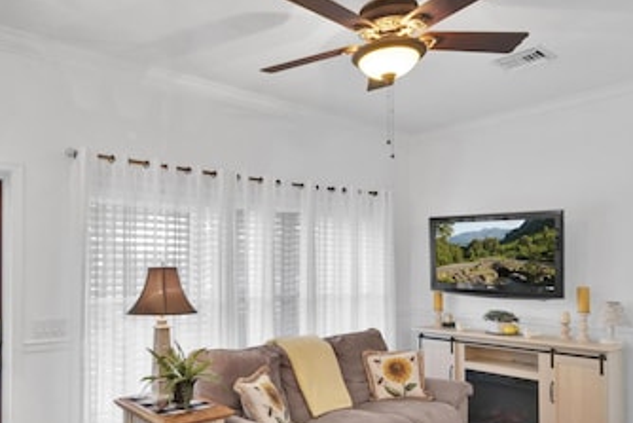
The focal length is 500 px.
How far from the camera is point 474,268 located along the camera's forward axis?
495 centimetres

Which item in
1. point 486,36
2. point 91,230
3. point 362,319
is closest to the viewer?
point 486,36

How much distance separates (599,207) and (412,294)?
1.80 meters

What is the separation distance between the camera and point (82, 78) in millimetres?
3201

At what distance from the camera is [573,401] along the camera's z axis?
404 centimetres

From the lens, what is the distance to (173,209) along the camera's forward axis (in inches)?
137

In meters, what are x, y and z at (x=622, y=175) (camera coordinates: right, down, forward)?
(2.30, -0.23, 4.45)

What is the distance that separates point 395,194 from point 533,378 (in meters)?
2.19

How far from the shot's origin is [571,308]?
4609mm

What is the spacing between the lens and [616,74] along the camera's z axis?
425cm

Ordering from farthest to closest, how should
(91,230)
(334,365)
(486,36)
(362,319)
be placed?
(362,319), (334,365), (91,230), (486,36)

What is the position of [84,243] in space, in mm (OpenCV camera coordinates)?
(-1481, 201, 2967)

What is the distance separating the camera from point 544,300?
4.72 metres

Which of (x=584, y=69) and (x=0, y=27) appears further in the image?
(x=584, y=69)

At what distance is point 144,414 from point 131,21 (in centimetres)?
224

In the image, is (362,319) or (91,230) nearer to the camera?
(91,230)

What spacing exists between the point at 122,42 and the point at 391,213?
3040 mm

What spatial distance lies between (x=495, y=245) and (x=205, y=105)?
2869mm

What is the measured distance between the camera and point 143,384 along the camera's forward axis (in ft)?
10.3

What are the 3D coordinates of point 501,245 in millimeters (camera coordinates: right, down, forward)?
(1596, 345, 4850)

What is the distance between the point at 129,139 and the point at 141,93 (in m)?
0.35

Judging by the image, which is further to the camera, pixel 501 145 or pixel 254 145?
pixel 501 145

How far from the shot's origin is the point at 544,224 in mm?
4618
